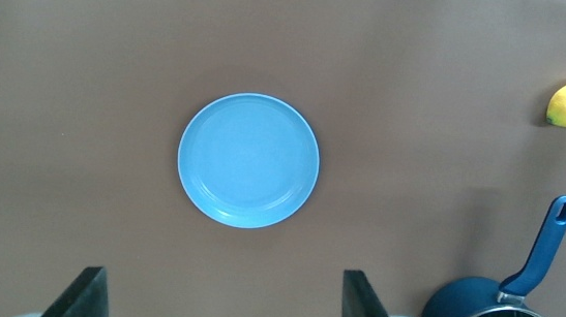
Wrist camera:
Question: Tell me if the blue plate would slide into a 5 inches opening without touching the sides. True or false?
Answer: False

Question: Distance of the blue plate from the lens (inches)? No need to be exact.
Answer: 23

